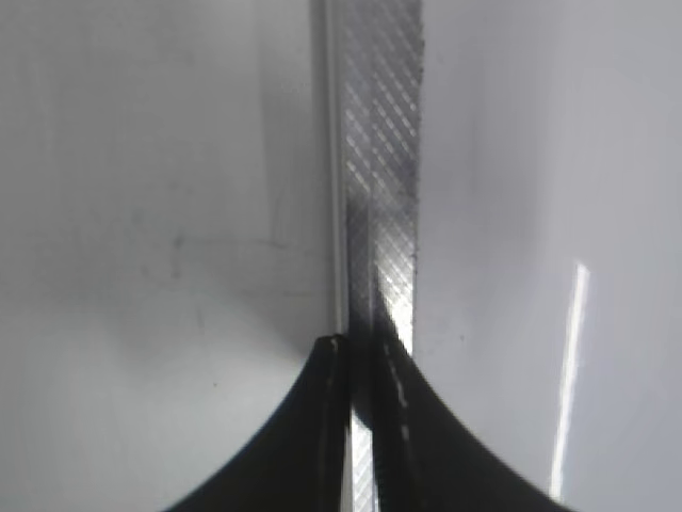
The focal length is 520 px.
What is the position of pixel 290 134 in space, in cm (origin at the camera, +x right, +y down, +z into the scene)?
(-1.0, -1.9, 9.9)

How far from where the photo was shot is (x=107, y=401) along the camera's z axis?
11.2 centimetres

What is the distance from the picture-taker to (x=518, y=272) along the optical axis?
0.125m

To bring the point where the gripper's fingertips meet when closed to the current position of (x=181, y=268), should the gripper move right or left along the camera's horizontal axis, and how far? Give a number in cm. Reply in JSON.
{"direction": "left", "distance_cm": 3.4}

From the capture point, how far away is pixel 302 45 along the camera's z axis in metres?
0.100

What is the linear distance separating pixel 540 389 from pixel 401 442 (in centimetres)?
7.5

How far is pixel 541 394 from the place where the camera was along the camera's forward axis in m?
0.139

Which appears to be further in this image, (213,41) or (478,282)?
(478,282)

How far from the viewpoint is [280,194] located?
0.102 m

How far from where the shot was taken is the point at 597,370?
14.0 cm

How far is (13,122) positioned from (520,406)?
13.1 cm

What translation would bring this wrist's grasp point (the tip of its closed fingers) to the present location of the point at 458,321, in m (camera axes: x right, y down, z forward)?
(0.025, -0.012, 0.002)

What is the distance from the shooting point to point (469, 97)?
10.7 cm

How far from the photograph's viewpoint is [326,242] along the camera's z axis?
107 millimetres

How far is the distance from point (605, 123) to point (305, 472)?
98 mm

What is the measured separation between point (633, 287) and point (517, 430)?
0.048 meters

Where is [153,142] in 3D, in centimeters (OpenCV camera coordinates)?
(-3.4, -1.8, 9.7)

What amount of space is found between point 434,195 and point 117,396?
7.9 centimetres

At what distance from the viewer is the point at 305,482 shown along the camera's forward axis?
0.222ft

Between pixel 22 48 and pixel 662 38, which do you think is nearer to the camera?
pixel 22 48

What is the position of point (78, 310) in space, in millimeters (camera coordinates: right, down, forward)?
(-52, 14, 104)

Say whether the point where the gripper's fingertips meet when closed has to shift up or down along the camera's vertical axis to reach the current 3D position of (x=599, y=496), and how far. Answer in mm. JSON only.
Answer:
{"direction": "down", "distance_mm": 44}

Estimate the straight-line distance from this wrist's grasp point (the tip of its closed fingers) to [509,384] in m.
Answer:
0.044

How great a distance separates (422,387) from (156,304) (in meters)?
0.055

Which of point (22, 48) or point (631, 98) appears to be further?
point (631, 98)
